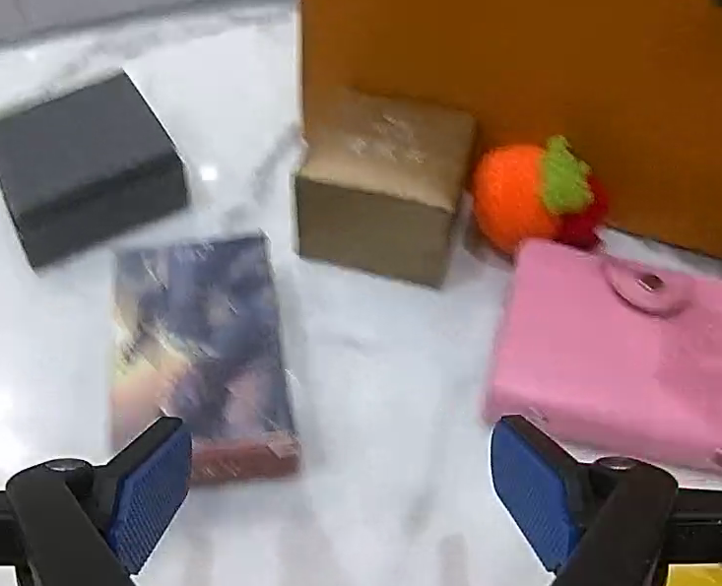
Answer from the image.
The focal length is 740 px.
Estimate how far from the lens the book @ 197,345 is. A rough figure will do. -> Approximately 23 centimeters.
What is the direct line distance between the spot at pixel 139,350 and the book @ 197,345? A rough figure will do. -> It comes to 2 centimeters.
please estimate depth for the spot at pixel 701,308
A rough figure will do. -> I'd say 25 centimeters.
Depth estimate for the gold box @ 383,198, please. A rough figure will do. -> The depth is 25 centimeters.
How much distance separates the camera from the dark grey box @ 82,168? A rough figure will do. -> The depth is 27 centimeters.
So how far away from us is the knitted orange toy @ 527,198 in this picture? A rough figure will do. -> 26 centimeters or so.
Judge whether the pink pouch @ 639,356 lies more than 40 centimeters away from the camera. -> no
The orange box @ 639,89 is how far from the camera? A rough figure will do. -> Roughly 25 centimeters.
